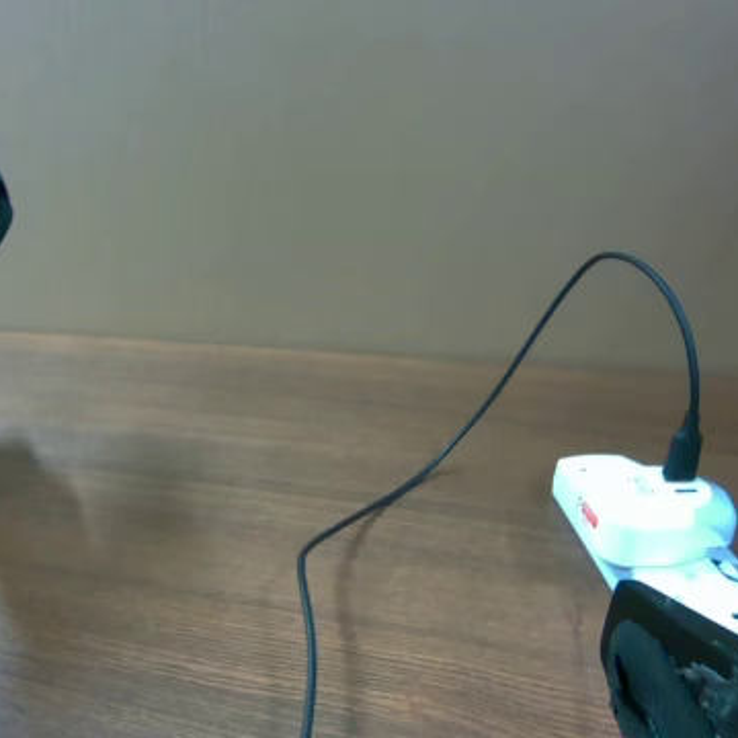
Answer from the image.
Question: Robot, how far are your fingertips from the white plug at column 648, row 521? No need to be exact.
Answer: 0.28 m

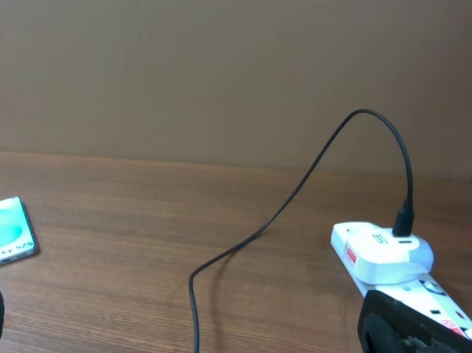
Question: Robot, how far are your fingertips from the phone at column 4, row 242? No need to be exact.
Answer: 0.39 m

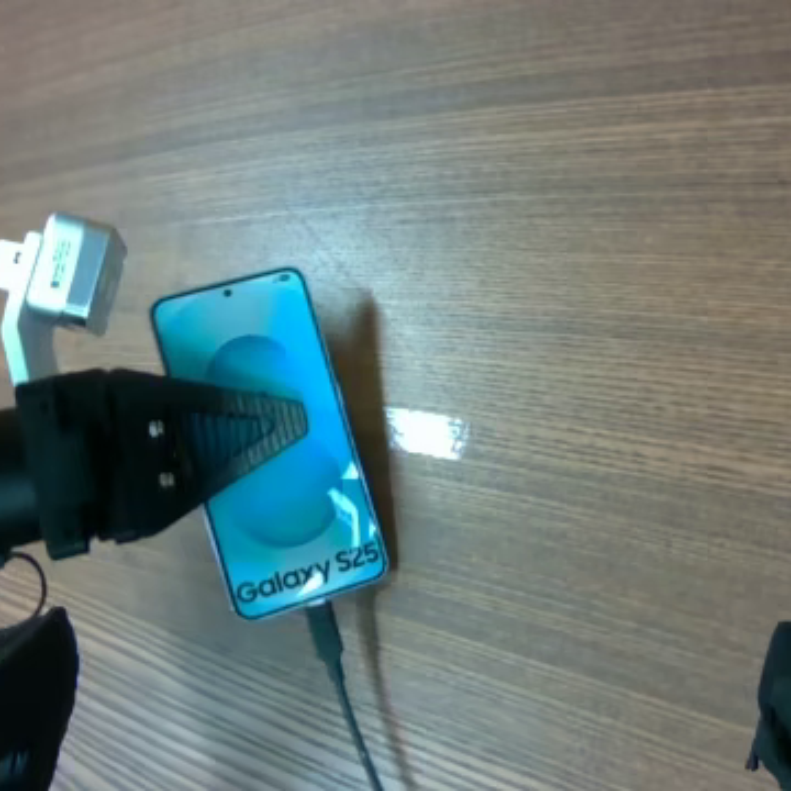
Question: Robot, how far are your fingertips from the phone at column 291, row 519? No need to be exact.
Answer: 0.21 m

